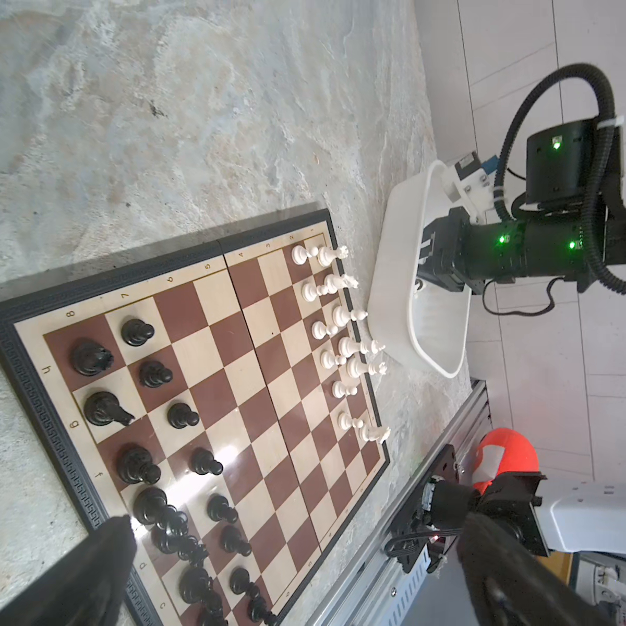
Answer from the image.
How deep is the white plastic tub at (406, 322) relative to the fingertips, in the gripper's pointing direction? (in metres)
Roughly 0.277 m

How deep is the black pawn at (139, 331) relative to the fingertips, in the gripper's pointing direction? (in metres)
Roughly 0.121 m

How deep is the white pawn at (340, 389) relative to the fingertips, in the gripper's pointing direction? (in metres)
Roughly 0.227 m

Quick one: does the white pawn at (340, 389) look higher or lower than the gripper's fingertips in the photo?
Higher

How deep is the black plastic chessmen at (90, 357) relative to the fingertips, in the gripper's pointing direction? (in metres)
Roughly 0.106 m

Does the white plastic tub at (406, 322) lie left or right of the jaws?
Right

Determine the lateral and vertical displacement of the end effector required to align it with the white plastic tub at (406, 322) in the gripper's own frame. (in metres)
Right: 0.122 m / down: 0.070 m

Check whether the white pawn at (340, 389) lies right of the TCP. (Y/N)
Y

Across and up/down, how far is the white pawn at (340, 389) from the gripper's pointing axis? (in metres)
Right: 0.047 m / down: 0.116 m

